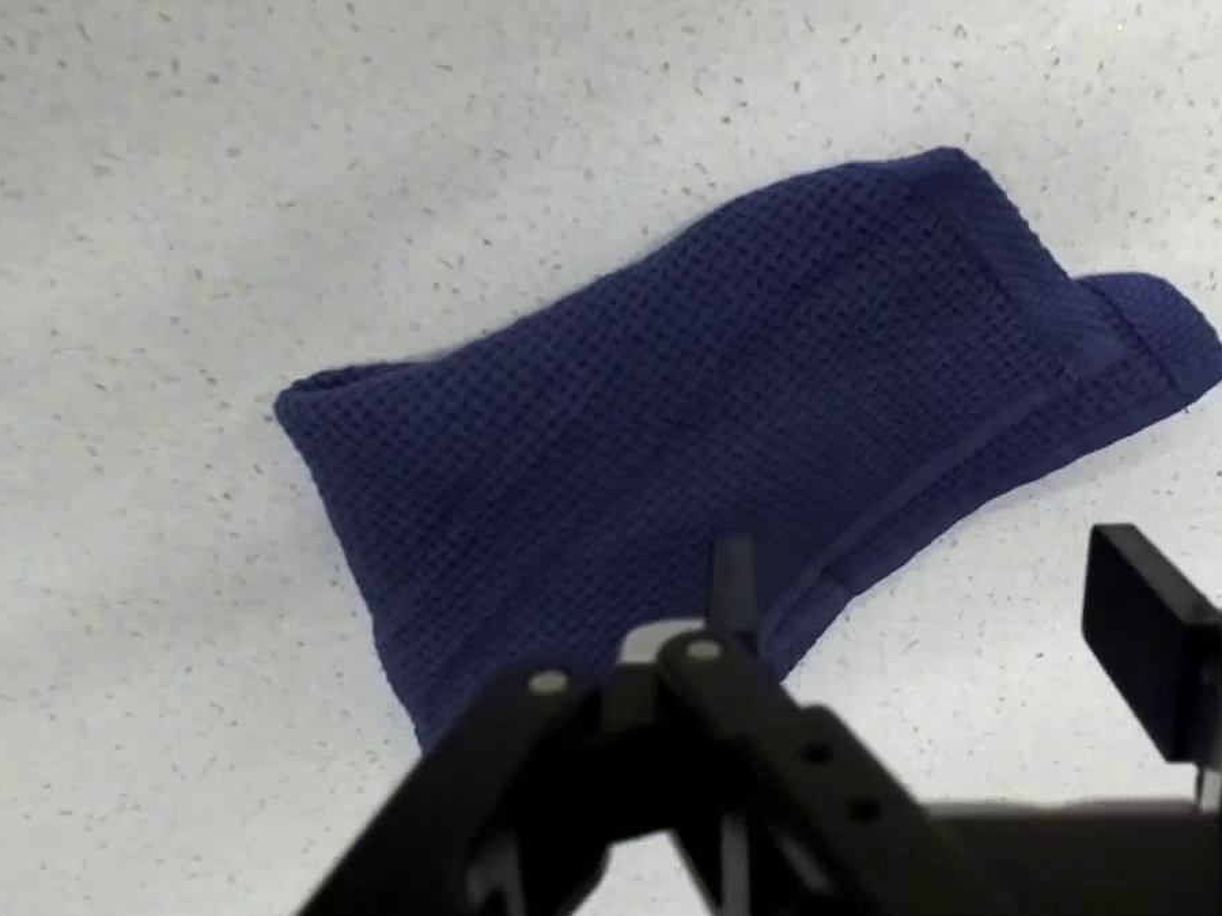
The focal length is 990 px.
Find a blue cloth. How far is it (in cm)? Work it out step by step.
Position in the image: (847, 362)
Edges: (366, 600), (1143, 276)
Span in pixels = sqrt((1143 - 366)^2 + (600 - 276)^2) = 842 px
Physical span ≈ 23.8 cm
Depth = focal length * physical span / span in pixels = 990 * 23.8 / 842 = 28.0 cm
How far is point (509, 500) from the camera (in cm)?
27.6
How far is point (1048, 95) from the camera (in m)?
0.255
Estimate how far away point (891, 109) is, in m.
0.253
